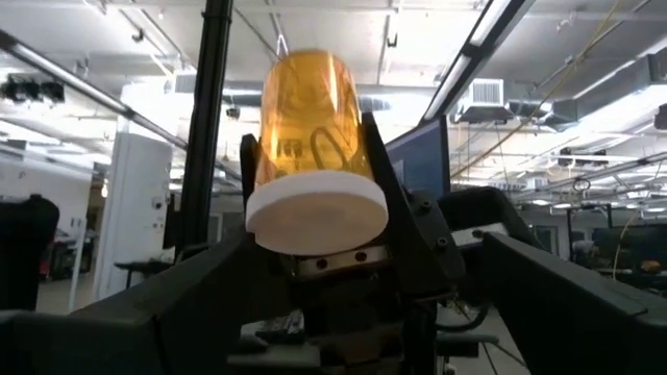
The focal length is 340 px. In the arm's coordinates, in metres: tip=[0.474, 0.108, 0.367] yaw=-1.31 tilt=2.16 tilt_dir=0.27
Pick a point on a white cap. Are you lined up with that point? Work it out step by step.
White cap: pixel (316, 213)
Where the gripper would land, going straight down: (370, 247)
Error right in the picture ≈ -0.017 m
Error up in the picture ≈ -0.014 m (as if seen from straight overhead; perspective puts the point's pixel above the landing spot)
Picture right, in the arm's axes = (cos(yaw), sin(yaw)) = (cos(-1.31), sin(-1.31)) = (0.258, -0.966)
Picture up, in the arm's axes = (-sin(yaw), cos(yaw)) = (0.966, 0.258)
Move = error right * picture right + error up * picture up = -0.017 * (0.258, -0.966) + (-0.014) * (0.966, 0.258) = (-0.018, 0.013) m
Goal = tip + move = (0.474, 0.108) + (-0.018, 0.013) = (0.456, 0.121) m
Distance to move = sqrt((-0.018)^2 + 0.013^2) = 0.022 m
Lined up (within 0.02 m)? 0.022 >= 0.02, so no
